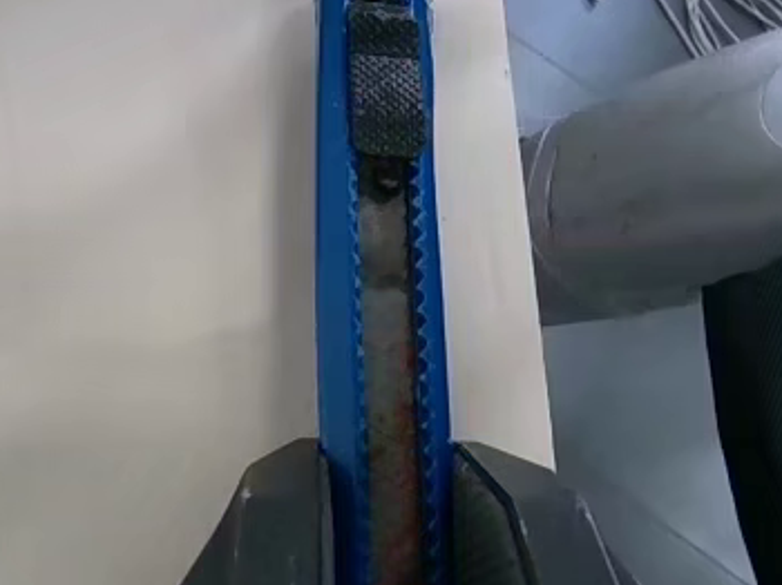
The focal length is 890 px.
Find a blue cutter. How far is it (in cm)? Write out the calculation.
Pixel: (378, 324)
Edges: (318, 386), (447, 380)
Apparent size = √((447 - 318)² + (386 - 380)²) = 129 px
Physical size ≈ 1.5 cm
Depth = focal length · physical size / apparent size = 890 · 1.5 / 129 = 10.3 cm
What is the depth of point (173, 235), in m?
0.11
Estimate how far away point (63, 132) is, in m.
0.12
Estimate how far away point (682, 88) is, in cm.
33.3
